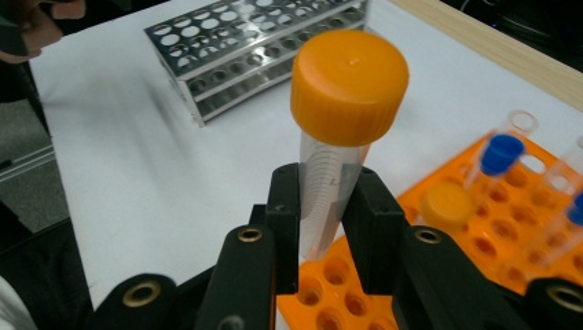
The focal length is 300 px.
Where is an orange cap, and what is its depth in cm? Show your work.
Location: (351, 72)
Edge pixels: (349, 30), (349, 146)
Size in pixels = 146 - 30 = 116 px
True size ≈ 2.0 cm
Distance from the camera = focal length · true size / size in pixels = 300 · 2.0 / 116 = 5.2 cm
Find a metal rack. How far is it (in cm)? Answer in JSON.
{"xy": [227, 46], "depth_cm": 30.3}
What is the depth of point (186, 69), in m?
0.29
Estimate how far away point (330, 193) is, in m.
0.07
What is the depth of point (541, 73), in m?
0.39
